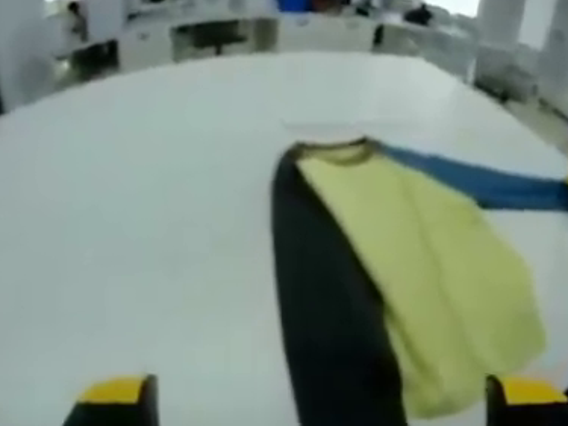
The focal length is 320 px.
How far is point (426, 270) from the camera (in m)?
0.354
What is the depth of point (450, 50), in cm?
198.2
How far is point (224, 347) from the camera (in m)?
0.280
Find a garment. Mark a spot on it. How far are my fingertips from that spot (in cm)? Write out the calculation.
Where the fingertips would meet: at (312, 367), depth ≈ 12.4 cm
Garment: at (344, 373), depth ≈ 27.0 cm
Ahead = object depth - fingertip depth = 27.0 - 12.4 = 14.6 cm
Right of the fingertips ≈ 2.5 cm
Down from the fingertips ≈ 6.6 cm
Distance = √(ahead² + right² + down²) = √(14.6² + 2.5² + 6.6²) = 16.2 cm
